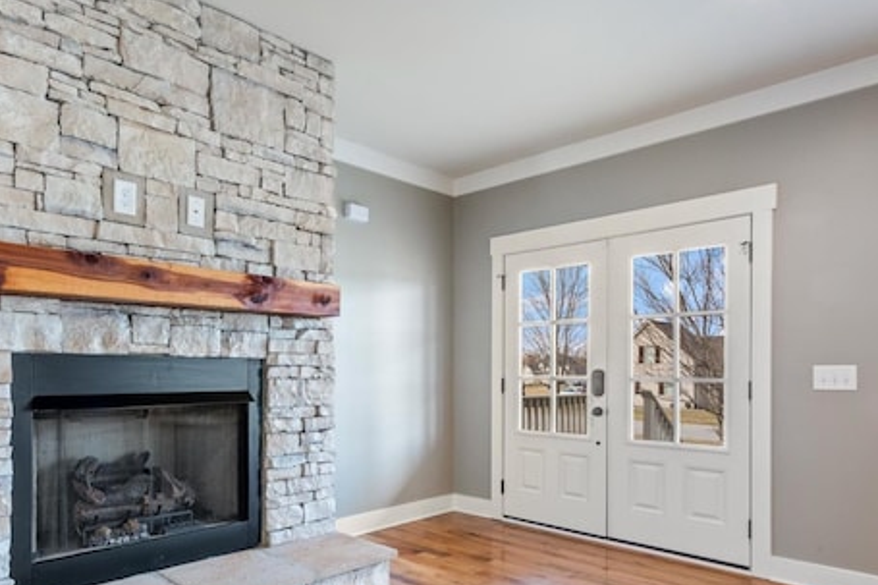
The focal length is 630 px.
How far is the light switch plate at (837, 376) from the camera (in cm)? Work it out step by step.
Edges: (812, 378), (858, 378)
Physical size ≈ 23.5 cm
Size in pixels = 858 - 812 = 46 px
Depth = focal length · physical size / size in pixels = 630 · 23.5 / 46 = 321.8 cm
